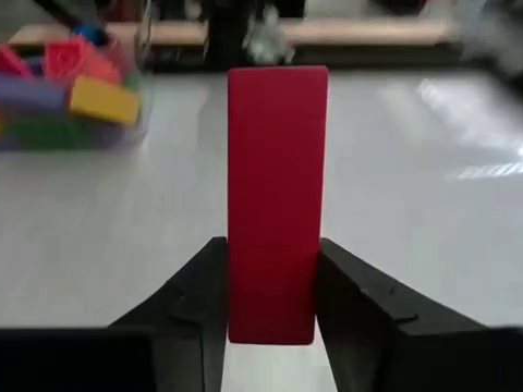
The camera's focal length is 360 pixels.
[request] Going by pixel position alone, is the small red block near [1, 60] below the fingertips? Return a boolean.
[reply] False.
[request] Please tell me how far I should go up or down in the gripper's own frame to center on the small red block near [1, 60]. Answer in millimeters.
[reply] The up/down move of the end effector in its own frame that lines it up with the small red block near [1, 60] is 58 mm up.
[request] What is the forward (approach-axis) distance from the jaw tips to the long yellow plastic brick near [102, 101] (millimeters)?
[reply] The long yellow plastic brick near [102, 101]: 246 mm.
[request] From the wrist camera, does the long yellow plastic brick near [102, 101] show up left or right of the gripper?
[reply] Going by the photo, left.
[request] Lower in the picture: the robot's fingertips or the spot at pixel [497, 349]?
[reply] In the picture, the spot at pixel [497, 349] appears lower than the robot's fingertips.
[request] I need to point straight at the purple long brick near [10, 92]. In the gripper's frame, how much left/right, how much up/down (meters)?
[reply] You'd move 0.205 m to the left and 0.032 m up.
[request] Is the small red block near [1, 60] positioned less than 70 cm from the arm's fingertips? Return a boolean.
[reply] True
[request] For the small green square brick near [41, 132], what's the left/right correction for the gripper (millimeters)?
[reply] 193 mm to the left, roughly.
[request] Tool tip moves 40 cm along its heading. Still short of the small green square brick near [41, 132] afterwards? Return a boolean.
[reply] False
